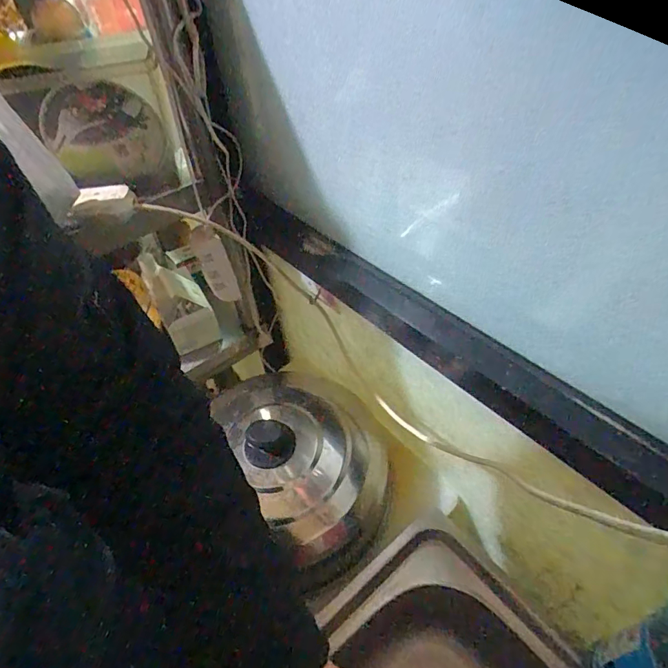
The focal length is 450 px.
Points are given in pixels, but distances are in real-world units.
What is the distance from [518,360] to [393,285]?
16.3 centimetres

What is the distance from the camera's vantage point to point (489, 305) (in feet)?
1.414

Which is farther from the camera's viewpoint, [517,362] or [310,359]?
[310,359]

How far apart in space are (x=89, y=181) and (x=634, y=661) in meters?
0.755

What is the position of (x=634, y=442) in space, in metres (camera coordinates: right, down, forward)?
(0.242, 0.087, 0.361)

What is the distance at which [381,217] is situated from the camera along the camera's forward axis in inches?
19.54

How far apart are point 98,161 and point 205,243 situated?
0.528 ft

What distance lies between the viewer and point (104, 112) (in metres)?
0.523

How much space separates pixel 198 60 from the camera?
0.491 meters

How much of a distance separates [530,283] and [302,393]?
43.2cm

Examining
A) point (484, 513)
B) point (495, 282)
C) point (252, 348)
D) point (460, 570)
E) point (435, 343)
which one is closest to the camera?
point (495, 282)

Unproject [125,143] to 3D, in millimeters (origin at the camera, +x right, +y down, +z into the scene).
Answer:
(-260, -237, 559)

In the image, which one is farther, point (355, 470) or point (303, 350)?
point (303, 350)

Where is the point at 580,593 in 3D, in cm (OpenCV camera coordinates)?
(31.7, 33.3, 57.6)

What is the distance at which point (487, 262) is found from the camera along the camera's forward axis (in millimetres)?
410

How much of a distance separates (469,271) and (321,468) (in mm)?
548

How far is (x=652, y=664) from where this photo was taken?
37.4 cm

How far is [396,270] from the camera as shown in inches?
20.14

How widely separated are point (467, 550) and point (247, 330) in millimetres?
489

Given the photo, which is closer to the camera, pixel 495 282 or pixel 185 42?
pixel 495 282

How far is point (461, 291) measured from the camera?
1.479 feet

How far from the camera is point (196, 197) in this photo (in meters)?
0.613

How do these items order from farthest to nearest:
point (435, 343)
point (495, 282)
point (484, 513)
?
point (484, 513), point (435, 343), point (495, 282)
